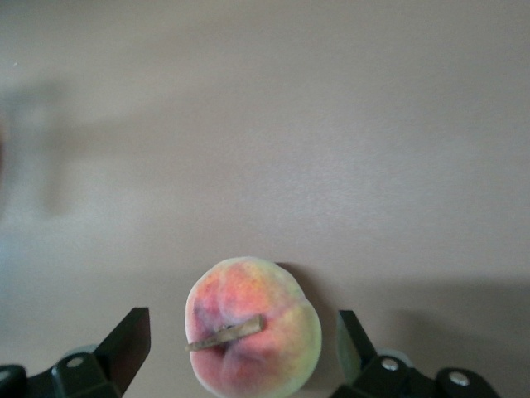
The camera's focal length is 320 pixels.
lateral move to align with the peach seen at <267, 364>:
Right: 1 centimetre.
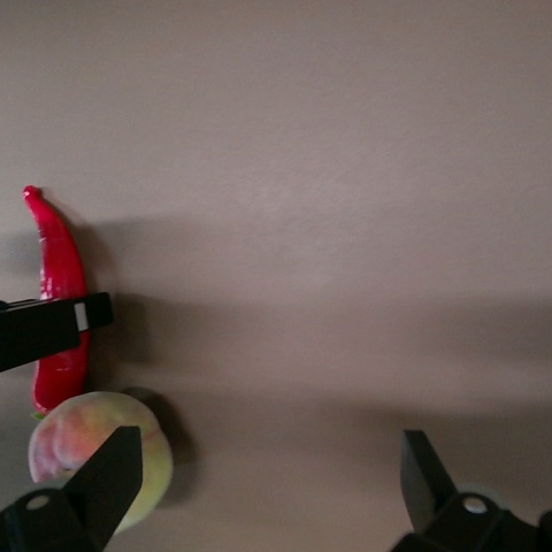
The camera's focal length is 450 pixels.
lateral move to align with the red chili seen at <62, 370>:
Left: 15 centimetres.
